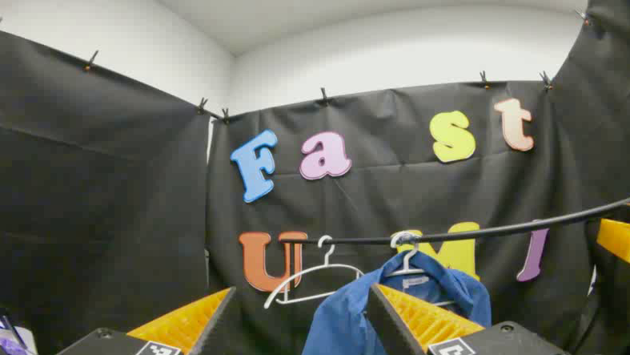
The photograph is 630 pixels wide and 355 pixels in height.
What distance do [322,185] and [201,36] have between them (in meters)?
2.48

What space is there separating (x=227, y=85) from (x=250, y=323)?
8.045ft

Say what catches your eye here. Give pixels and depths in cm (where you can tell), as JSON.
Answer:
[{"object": "empty white hanger", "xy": [310, 279]}, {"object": "blue shirt", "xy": [347, 353], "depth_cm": 38.6}, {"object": "black rail", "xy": [491, 231]}]

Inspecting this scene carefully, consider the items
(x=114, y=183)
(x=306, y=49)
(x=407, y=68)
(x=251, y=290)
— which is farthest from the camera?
(x=306, y=49)

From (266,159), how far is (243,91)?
1470 millimetres

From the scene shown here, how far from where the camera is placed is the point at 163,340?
0.07 meters

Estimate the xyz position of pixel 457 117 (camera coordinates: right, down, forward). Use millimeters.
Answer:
(614, -292, 952)

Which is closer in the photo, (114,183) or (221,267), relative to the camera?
(114,183)

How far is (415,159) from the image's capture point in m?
0.95

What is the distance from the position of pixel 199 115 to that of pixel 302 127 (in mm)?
580

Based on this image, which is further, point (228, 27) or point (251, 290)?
point (228, 27)

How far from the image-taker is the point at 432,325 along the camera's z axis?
0.09 meters

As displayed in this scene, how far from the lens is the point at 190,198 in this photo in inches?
40.73

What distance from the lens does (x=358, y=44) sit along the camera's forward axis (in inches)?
77.97

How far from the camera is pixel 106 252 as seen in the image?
62.3 centimetres

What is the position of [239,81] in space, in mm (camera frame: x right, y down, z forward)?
(-760, -1115, 2363)

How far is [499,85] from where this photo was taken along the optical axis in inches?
36.95

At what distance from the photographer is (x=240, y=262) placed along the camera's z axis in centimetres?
100.1
